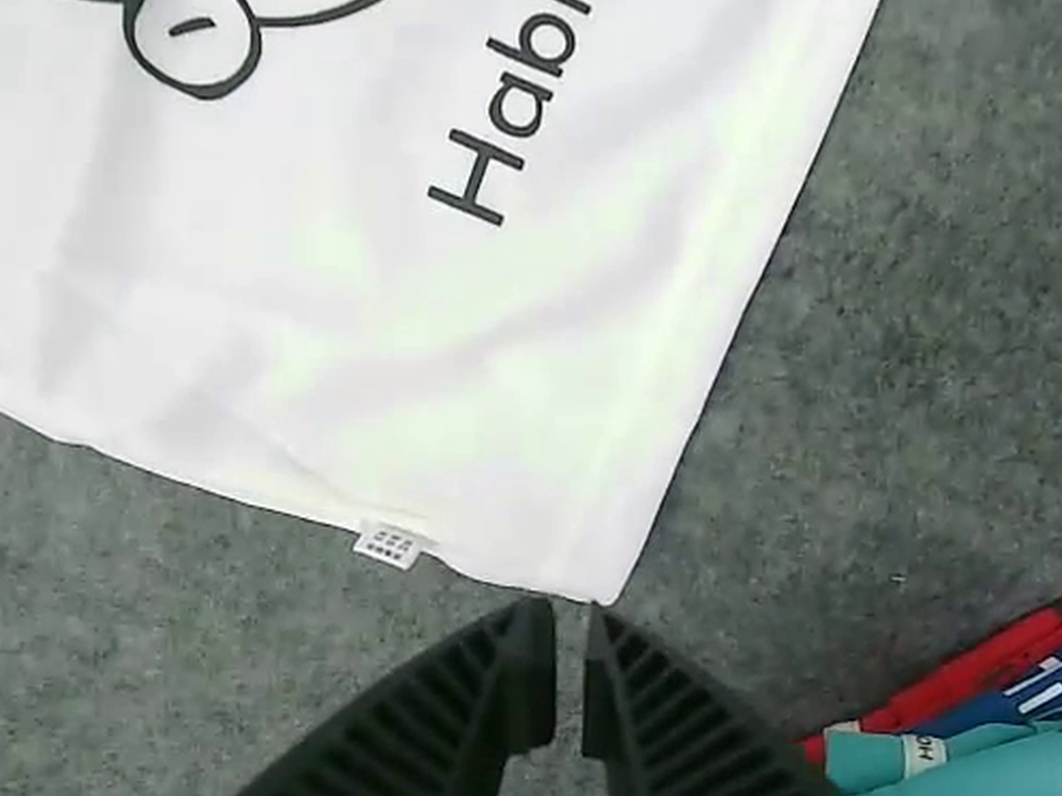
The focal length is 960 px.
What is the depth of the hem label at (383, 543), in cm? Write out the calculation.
Actual span ~ 1.6 cm
Endpoints: (359, 535), (418, 556)
Span in pixels = sqrt((418 - 359)**2 + (556 - 535)**2) = 63 px
Distance from the camera = focal length * actual span / span in pixels = 960 * 1.6 / 63 = 24.4 cm
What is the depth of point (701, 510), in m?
0.25
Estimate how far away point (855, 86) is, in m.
0.23
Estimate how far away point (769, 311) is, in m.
0.24
